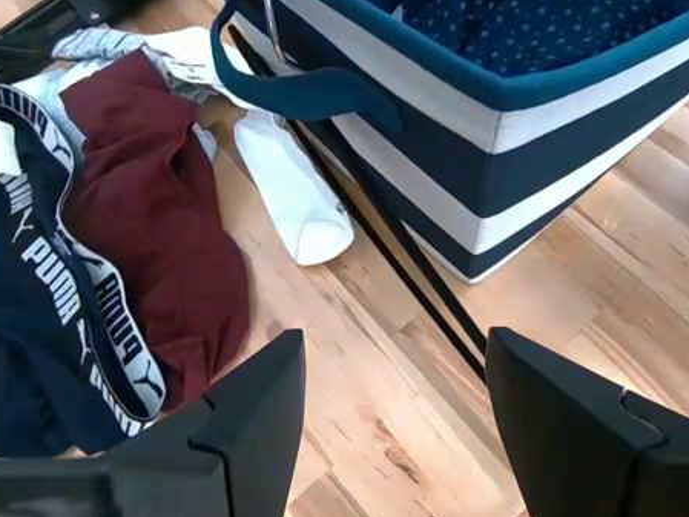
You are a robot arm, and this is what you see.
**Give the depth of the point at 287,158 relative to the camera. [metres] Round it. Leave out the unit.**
0.45

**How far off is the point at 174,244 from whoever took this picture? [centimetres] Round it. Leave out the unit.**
42

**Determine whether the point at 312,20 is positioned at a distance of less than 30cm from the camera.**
Yes.

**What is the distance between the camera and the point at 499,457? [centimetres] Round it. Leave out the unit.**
33

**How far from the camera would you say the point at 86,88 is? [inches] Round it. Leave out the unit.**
17

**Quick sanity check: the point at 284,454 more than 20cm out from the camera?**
No.

